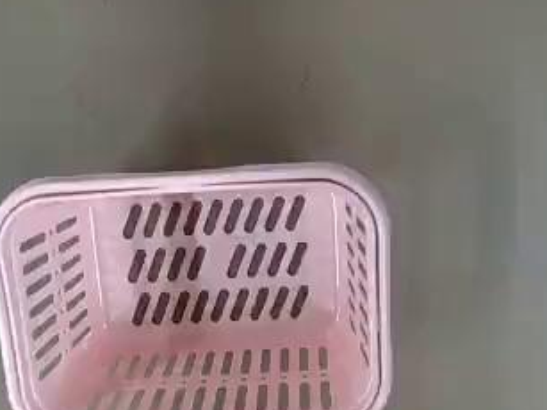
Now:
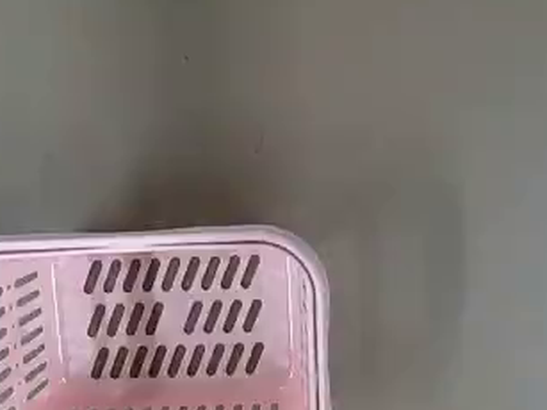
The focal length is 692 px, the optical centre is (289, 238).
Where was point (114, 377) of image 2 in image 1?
[157, 323]
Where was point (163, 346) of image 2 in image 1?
[205, 291]
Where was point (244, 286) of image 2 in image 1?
[289, 228]
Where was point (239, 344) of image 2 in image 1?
[284, 288]
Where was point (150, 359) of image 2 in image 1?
[193, 304]
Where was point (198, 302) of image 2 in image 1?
[241, 245]
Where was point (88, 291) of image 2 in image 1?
[127, 236]
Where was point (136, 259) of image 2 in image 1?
[177, 202]
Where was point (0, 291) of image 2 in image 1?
[44, 236]
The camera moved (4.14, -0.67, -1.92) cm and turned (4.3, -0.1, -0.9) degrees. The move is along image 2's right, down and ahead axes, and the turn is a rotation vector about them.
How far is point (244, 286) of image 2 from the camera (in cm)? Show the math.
Same point in image 1: (289, 228)
Lens distortion: small
Without the rotation = (289, 228) rotated by (-4.3, 0.1, 0.9) degrees = (290, 280)
Parallax in x = 290 − 244 = 46 px
Pixels from centre = 290 − 289 = 1 px
Depth = (focal length × move right − pixels from centre × move ahead) ÷ parallax = (692 × 4.14 − 1 × (-1.92)) ÷ 46 = (2864.88 − (-1.92)) ÷ 46 = 2866.8 ÷ 46 = 62.3 cm
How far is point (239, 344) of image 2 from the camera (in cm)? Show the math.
Same point in image 1: (284, 288)
Lens distortion: small
Without the rotation = (284, 288) rotated by (-4.3, 0.1, 0.9) degrees = (284, 341)
Parallax in x = 284 − 239 = 45 px
Pixels from centre = 284 − 289 = -5 px
Depth = (focal length × move right − pixels from centre × move ahead) ÷ parallax = (692 × 4.14 − (-5) × (-1.92)) ÷ 45 = (2864.88 − 9.6) ÷ 45 = 2855.28 ÷ 45 = 63.5 cm
